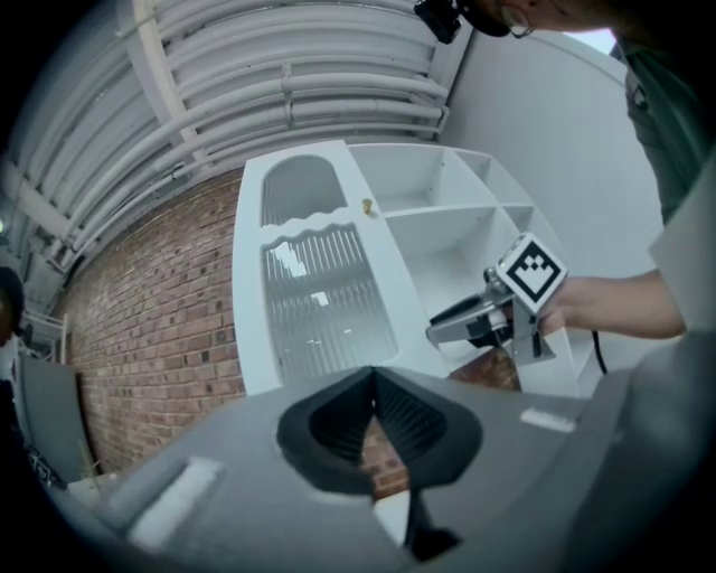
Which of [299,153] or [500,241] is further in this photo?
[500,241]

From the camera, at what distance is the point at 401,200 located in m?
0.671

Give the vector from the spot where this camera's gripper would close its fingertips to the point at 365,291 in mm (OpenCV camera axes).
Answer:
(-3, -42, 164)

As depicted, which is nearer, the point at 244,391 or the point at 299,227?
the point at 299,227

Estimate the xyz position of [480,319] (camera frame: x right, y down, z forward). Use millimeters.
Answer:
(150, 44, 188)

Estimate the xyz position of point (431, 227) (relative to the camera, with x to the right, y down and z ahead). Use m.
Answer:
(0.187, -0.156, 0.428)

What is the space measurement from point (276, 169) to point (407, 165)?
0.459 m

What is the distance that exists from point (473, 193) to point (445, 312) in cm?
48.0

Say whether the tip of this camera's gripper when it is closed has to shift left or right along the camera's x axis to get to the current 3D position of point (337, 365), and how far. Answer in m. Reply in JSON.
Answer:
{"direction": "left", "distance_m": 0.046}

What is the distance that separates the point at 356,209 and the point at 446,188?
490mm

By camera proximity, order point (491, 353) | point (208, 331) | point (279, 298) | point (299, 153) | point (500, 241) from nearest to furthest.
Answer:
point (279, 298), point (299, 153), point (500, 241), point (208, 331), point (491, 353)

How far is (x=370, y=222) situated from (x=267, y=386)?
324 millimetres

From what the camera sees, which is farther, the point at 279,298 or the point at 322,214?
the point at 322,214

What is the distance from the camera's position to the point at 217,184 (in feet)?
2.435

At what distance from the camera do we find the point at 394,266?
280 millimetres

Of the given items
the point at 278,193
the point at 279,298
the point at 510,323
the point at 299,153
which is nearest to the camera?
the point at 510,323

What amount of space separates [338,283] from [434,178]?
0.656 meters

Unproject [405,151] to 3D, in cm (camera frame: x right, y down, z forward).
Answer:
(15.0, -46.6, 49.1)

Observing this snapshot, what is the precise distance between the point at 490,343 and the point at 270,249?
40.1 cm

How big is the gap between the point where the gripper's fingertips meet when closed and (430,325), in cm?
16.9

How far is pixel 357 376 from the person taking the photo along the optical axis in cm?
9.5

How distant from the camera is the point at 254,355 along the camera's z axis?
21.5 centimetres

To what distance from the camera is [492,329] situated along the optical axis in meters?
0.183

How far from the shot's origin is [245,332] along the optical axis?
0.734ft

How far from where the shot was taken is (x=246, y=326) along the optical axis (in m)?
0.227

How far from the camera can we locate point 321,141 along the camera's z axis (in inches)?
35.34

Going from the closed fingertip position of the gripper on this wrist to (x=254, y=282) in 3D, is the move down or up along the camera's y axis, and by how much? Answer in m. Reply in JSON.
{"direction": "up", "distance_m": 0.057}
